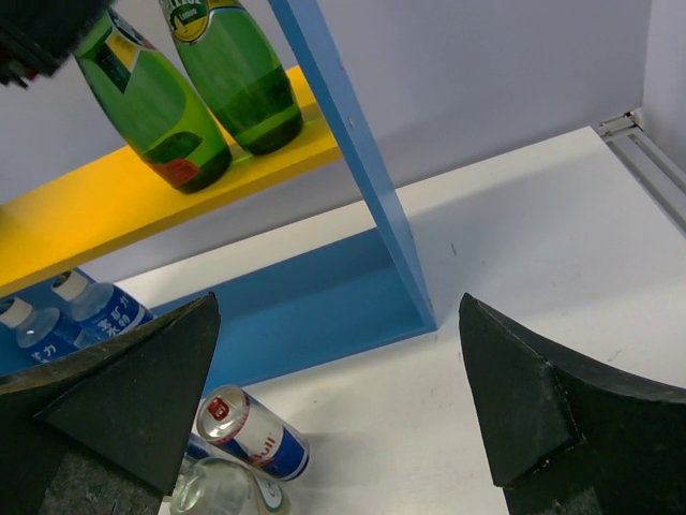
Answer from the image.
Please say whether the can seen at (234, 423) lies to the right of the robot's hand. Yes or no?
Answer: no
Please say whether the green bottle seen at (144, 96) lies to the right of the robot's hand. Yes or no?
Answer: no
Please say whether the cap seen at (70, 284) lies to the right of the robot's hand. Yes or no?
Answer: no
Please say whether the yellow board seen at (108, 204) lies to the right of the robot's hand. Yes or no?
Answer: no
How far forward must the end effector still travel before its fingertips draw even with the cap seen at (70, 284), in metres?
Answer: About 0.192 m.
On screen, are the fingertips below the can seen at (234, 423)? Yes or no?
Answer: No.
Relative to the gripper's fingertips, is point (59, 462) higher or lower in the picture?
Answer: Point (59, 462) is lower in the picture.
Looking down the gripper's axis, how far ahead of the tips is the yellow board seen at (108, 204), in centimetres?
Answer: Something like 22.5 cm.
